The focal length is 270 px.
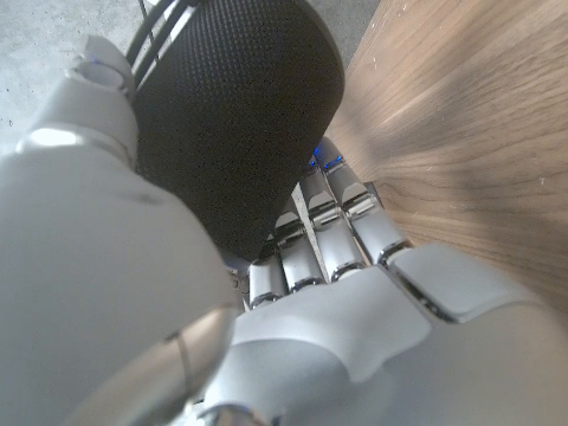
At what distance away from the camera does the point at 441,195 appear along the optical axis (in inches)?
9.14

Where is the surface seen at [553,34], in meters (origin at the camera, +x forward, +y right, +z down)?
(0.120, 0.128, -0.078)

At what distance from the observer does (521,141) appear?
145 millimetres

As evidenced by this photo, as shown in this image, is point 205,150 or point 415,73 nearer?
point 205,150

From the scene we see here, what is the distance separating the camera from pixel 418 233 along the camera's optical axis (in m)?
0.29

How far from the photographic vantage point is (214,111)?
9.1cm

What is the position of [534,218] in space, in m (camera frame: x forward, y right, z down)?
(0.144, 0.145, 0.003)

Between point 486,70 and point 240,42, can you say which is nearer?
point 240,42

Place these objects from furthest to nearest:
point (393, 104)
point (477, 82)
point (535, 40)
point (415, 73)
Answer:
point (393, 104), point (415, 73), point (477, 82), point (535, 40)

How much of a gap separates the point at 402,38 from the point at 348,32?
2.452ft

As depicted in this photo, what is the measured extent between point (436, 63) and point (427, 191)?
105mm

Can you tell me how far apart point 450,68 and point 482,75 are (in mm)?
36

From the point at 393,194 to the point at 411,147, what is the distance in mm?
78

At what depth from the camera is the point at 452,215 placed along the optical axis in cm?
22.2

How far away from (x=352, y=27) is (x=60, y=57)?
0.88 m

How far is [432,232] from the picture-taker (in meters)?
0.26

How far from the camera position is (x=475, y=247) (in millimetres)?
199

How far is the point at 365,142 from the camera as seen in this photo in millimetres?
421

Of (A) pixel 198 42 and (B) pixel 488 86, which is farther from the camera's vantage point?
(B) pixel 488 86

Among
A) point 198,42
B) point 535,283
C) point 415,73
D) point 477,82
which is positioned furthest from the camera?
point 415,73

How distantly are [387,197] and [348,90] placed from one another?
212 mm

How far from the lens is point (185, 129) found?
3.57 inches

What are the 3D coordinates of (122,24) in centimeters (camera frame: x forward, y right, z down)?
(80.5, -45.9, -49.7)
